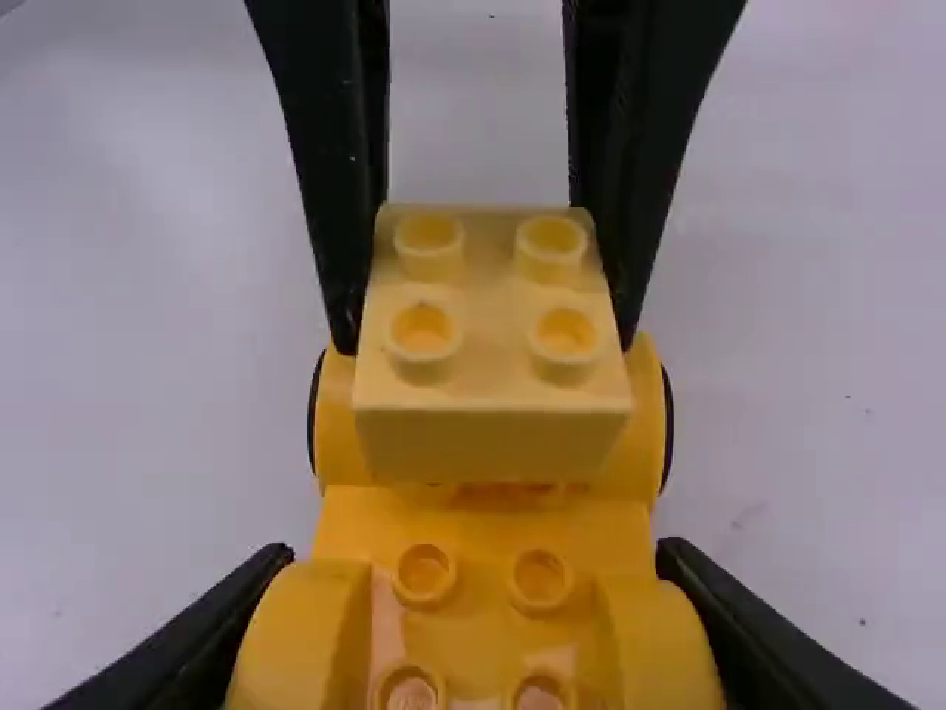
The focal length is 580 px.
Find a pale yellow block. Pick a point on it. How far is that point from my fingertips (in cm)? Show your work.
Where the fingertips would meet: at (479, 574), depth ≈ 9.5 cm
Pale yellow block: at (494, 438), depth ≈ 7.0 cm
Forward = object depth - fingertip depth = 7.0 - 9.5 = -2.5 cm
Right of the fingertips ≈ 0.2 cm
Down from the fingertips ≈ -2.6 cm
Distance = √(forward² + right² + down²) = √((-2.5)² + 0.2² + (-2.6)²) = 3.6 cm
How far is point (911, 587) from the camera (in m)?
0.102
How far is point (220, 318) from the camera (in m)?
0.146
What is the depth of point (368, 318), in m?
0.073
